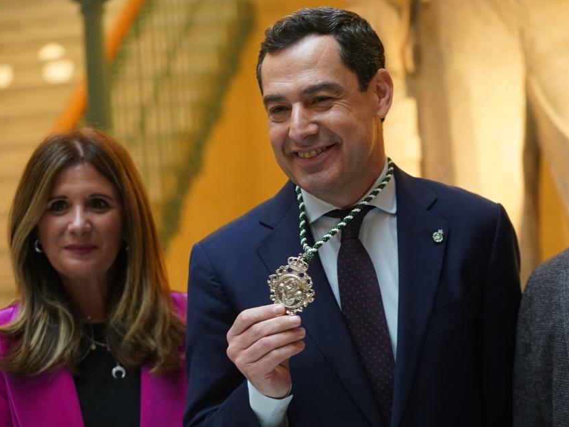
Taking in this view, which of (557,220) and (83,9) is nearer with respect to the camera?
(557,220)

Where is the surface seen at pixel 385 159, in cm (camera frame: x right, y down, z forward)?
(27, -14, 250)

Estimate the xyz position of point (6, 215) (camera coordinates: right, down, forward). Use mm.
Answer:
(-1838, 16, 6304)

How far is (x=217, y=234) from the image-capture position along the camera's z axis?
8.31 feet

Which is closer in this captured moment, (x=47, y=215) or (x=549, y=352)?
(x=549, y=352)

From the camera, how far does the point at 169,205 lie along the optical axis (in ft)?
19.9

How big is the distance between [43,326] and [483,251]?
1.38m

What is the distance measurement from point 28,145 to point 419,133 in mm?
2998

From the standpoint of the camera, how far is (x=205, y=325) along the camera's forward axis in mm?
2422

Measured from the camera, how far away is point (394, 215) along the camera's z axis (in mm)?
2480

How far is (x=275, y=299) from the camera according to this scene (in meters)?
2.15

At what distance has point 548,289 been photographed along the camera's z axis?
2.43 meters

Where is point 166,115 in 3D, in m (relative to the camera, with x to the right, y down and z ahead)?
(-0.78, -0.65, 6.33)

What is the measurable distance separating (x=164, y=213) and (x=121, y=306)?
10.0 feet

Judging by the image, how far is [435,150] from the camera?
14.9 feet

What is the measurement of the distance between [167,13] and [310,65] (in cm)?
431

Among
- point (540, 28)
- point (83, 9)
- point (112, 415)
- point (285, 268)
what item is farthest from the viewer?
point (83, 9)

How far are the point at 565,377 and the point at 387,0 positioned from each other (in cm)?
269

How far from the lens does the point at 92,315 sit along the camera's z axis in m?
3.05

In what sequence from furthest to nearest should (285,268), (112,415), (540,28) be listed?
(540,28)
(112,415)
(285,268)

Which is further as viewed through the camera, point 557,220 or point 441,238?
point 557,220

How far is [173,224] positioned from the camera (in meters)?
6.00

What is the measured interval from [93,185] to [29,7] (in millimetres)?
4208
